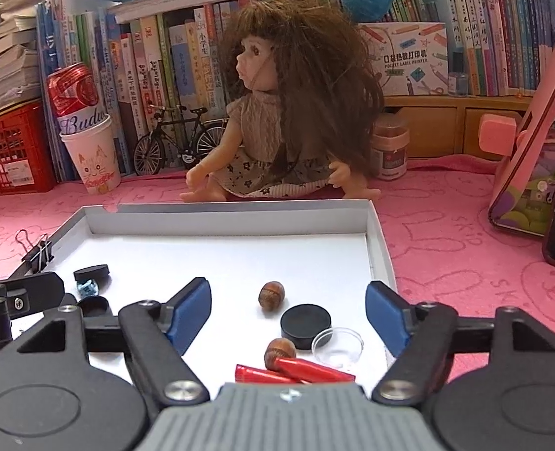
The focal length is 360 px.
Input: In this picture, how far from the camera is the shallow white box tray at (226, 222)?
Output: 34.0 cm
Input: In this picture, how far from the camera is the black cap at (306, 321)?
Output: 23.2 cm
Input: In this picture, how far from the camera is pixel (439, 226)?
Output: 32.8 cm
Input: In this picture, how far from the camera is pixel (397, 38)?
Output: 39.8 cm
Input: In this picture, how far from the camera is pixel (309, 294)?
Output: 26.8 cm
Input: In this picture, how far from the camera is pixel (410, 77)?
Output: 42.1 cm
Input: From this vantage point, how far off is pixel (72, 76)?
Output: 38.9 cm
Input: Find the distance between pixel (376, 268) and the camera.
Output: 27.3 cm
